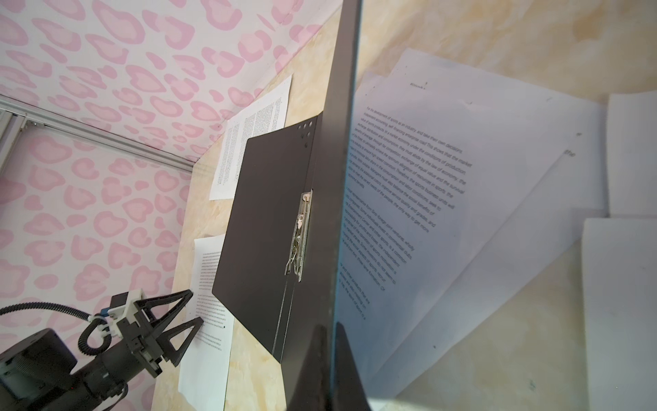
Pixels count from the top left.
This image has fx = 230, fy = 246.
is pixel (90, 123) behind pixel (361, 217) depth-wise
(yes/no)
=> yes
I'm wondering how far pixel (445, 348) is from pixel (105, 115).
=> 883 millimetres
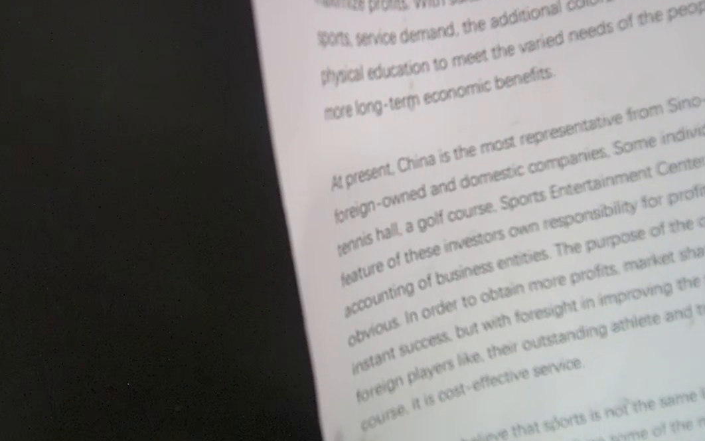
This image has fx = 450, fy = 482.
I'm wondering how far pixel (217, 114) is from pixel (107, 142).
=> 20 millimetres
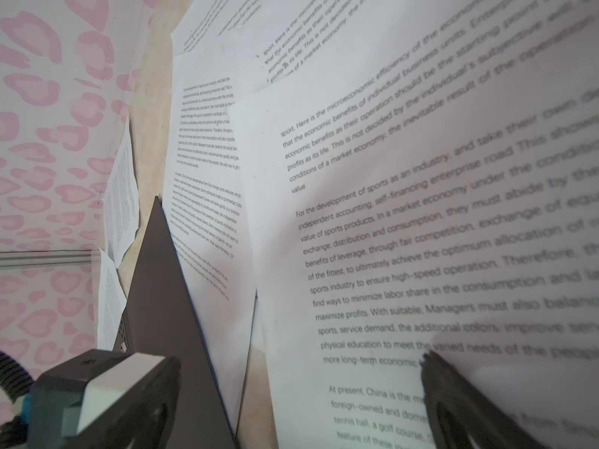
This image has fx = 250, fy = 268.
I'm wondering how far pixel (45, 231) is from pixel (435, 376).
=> 952 millimetres
